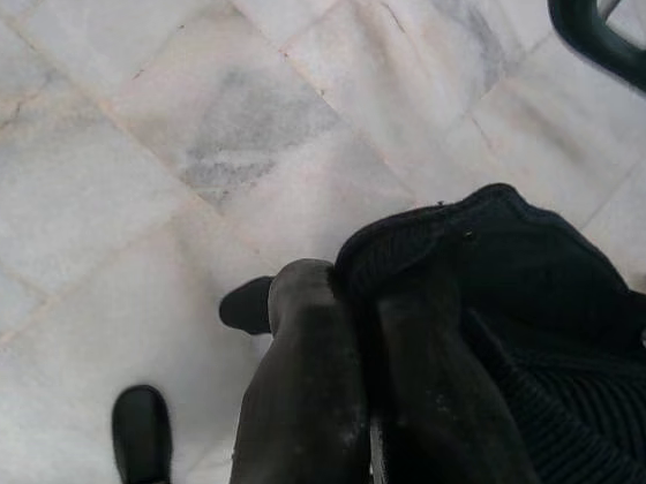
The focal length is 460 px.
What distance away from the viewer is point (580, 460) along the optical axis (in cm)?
8.2

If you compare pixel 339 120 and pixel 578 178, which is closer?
pixel 339 120

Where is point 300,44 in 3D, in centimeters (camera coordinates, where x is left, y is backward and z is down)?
(3.6, -73.1, -30.6)

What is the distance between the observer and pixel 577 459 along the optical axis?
82 millimetres

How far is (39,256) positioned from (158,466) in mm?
305

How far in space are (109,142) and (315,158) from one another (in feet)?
0.959

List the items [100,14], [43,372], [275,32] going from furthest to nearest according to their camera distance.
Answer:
[275,32] → [100,14] → [43,372]

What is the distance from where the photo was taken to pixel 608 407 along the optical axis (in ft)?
0.291

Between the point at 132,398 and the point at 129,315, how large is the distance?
105 millimetres

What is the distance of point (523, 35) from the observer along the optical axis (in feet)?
2.945

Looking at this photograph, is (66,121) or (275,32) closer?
(66,121)

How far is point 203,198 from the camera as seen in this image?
656mm

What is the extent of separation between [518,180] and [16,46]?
80.7 cm

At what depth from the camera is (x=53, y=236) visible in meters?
0.593

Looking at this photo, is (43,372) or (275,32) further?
(275,32)

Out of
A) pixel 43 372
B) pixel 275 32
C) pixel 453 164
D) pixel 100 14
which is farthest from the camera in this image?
pixel 453 164

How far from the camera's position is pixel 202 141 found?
0.663m

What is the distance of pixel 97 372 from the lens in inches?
22.73

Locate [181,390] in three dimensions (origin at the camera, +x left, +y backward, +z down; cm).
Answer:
(18.8, -60.8, 19.7)

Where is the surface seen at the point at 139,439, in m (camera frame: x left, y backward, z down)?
(0.227, -0.559, 0.244)

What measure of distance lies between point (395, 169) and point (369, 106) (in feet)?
0.362

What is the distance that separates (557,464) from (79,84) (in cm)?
69.3

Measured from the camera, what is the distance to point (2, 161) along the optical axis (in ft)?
1.896
